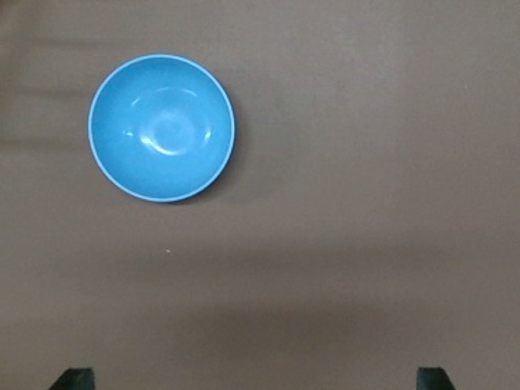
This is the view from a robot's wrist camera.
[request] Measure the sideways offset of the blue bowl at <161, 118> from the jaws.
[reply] left by 119 millimeters
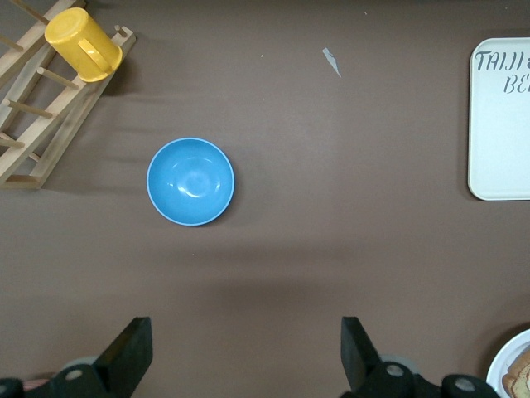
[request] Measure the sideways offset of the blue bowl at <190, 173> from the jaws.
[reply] left by 117 millimeters
